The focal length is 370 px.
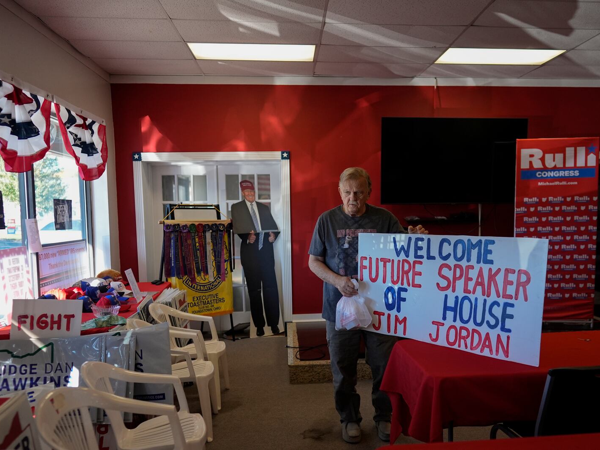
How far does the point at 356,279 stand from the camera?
203 cm

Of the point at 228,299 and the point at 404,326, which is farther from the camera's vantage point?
the point at 228,299

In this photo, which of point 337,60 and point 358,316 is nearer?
point 358,316

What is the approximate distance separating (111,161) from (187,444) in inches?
122

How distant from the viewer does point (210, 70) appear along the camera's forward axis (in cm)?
371

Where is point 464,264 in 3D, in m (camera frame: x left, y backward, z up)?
(-0.75, -1.72, -0.18)

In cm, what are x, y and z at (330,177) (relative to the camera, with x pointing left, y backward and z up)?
(-33, -408, 52)

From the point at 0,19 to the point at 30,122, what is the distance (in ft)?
2.20

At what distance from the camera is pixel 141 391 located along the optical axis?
1.87 m

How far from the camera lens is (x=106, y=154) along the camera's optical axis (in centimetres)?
339

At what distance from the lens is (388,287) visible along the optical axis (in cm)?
191

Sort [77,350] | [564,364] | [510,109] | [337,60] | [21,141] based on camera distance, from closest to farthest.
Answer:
[564,364] → [77,350] → [21,141] → [337,60] → [510,109]

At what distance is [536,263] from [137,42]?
126 inches

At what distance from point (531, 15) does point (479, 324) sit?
2397 mm

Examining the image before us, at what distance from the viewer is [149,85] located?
3.87 meters

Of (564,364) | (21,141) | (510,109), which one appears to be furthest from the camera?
(510,109)

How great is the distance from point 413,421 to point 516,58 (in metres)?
3.60

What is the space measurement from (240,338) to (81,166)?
2.29 m

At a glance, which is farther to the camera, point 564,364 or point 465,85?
point 465,85

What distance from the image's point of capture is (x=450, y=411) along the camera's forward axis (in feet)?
4.74

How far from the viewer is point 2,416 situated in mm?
861

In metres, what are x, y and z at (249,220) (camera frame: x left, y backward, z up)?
(0.56, -4.14, 0.05)

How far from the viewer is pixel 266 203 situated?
4207 millimetres
